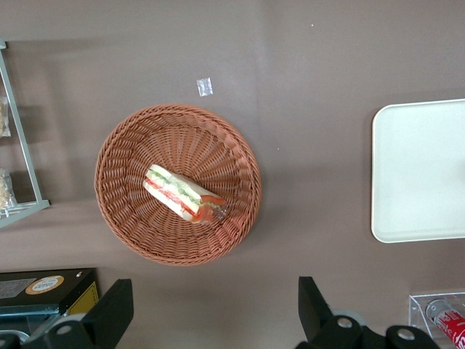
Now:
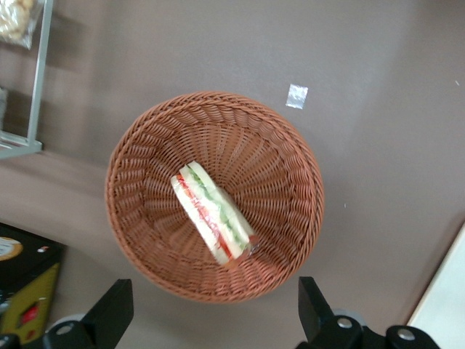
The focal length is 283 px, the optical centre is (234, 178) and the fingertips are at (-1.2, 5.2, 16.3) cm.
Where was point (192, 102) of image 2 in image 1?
[129, 124]
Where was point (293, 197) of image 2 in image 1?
[235, 159]
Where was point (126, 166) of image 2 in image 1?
[108, 188]
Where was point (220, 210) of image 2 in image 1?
[177, 187]
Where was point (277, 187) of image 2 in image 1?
[220, 157]
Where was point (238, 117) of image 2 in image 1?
[168, 120]
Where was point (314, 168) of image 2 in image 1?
[232, 131]
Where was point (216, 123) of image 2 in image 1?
[157, 131]
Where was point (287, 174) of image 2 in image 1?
[223, 144]
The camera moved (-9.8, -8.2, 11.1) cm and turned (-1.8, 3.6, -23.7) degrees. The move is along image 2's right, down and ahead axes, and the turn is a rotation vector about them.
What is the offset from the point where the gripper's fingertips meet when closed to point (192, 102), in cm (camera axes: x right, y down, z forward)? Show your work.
In image 1: (129, 124)
Lens distortion: small
Corrected for the turn = (129, 124) rotated by (1.8, -3.6, 23.7) degrees = (141, 71)
Parallax in x = 141 - 192 = -51 px
Pixels from centre = 141 - 234 = -93 px
Depth = (focal length * move right - pixels from centre * move ahead) / parallax = (283 * (-9.8) - (-93) * 11.1) / (-51) = (-2773.4 - (-1032.3)) / (-51) = -1741.1 / (-51) = 34.1 cm
Right of the camera = (x - centre x) * depth / focal length = (192 - 234) * 34.1 / 283 = -5.1 cm
Down from the camera = (y - centre y) * depth / focal length = (102 - 178) * 34.1 / 283 = -9.2 cm
Offset = (right, down, depth) - fingertips = (-5.1, -9.2, 34.1) - (-1.2, 5.2, 16.3) = (-3.9, -14.4, 17.8) cm
Between the fingers? no
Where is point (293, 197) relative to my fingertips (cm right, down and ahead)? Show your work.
In image 1: (235, 159)
Lens distortion: small
Corrected for the turn = (235, 159) rotated by (1.8, -3.6, 23.7) degrees = (227, 149)
Parallax in x = 227 - 293 = -66 px
Pixels from centre = 227 - 234 = -7 px
Depth = (focal length * move right - pixels from centre * move ahead) / parallax = (283 * (-9.8) - (-7) * 11.1) / (-66) = (-2773.4 - (-77.7)) / (-66) = -2695.7 / (-66) = 40.8 cm
Right of the camera = (x - centre x) * depth / focal length = (293 - 234) * 40.8 / 283 = 8.5 cm
Down from the camera = (y - centre y) * depth / focal length = (197 - 178) * 40.8 / 283 = 2.7 cm
Offset = (right, down, depth) - fingertips = (8.5, 2.7, 40.8) - (-1.2, 5.2, 16.3) = (9.7, -2.5, 24.5) cm
Between the fingers? no
